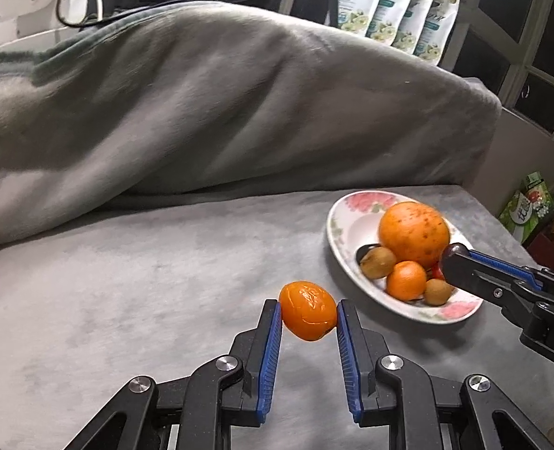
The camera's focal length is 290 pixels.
how much farther point (389, 6) is than the small orange at (308, 310) (centimetres) ... 26
how much farther point (260, 259) is than point (521, 274) (centimetres) ... 13
how much farther point (494, 96) is than point (394, 321) (centimetres) ... 14
distance camera to point (306, 43) (centimetres) ... 23
point (394, 321) to the small orange at (308, 310) straight line (centimetres) ... 14
